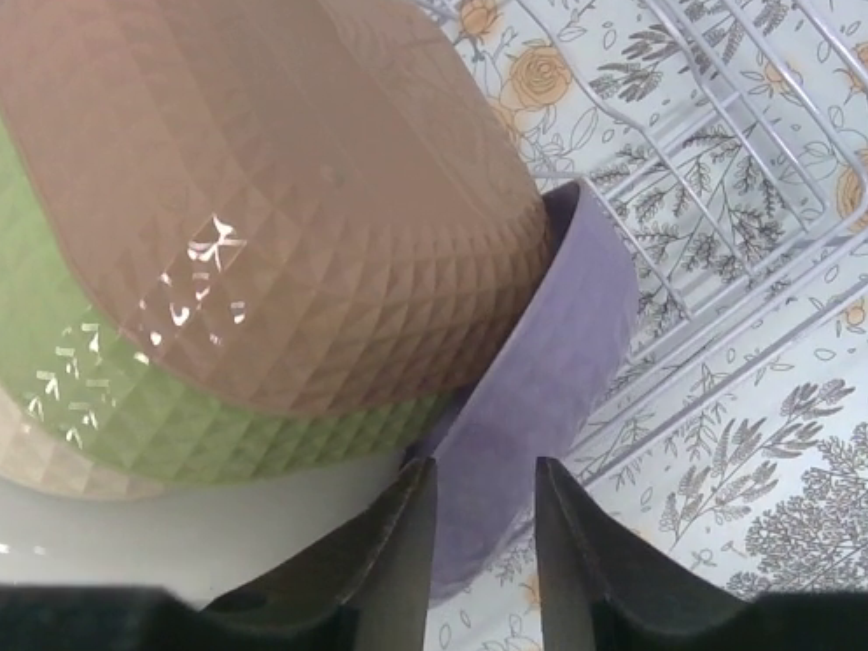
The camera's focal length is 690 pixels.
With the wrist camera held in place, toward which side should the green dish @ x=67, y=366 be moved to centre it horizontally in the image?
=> Right.
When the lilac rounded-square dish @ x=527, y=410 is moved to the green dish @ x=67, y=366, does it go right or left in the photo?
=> Left.
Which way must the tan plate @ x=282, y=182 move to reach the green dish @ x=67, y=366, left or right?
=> Left.
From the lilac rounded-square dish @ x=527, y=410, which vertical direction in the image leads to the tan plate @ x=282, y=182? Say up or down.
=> Up.
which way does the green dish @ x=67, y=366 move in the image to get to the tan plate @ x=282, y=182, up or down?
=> Up.
